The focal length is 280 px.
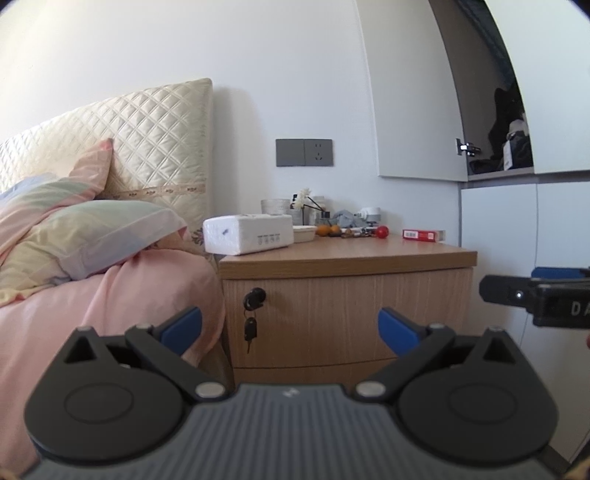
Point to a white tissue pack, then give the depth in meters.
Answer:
[247, 233], 0.409 meters

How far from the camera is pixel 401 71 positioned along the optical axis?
0.75 metres

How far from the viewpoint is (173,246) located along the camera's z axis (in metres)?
0.65

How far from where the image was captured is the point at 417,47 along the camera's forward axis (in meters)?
0.74

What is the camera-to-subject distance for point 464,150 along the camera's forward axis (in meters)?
0.79

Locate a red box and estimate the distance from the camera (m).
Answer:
(423,235), 0.526 m

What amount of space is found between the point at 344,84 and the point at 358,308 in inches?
29.11

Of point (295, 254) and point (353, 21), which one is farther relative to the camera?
point (353, 21)

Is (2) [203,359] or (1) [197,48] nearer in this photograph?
(2) [203,359]

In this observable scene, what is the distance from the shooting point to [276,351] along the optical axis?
0.39 m

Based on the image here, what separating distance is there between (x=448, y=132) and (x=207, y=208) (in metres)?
0.83

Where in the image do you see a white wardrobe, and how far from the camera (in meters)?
(516,236), 0.570 meters

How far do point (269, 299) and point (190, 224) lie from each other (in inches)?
15.41

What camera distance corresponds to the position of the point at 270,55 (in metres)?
0.75

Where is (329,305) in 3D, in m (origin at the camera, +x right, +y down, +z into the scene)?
(0.052, 0.085, 0.382)

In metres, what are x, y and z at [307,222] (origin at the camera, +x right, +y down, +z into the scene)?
(0.041, -0.066, 0.776)

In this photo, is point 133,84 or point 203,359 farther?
point 133,84

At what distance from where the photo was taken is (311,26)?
74.1cm

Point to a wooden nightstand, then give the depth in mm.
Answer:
(346,254), 389 mm

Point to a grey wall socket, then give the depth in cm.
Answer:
[305,152], 79.8 cm

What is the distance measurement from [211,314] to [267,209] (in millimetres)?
307

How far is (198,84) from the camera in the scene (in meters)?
0.67

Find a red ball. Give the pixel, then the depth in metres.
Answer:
(381,232), 0.607 metres
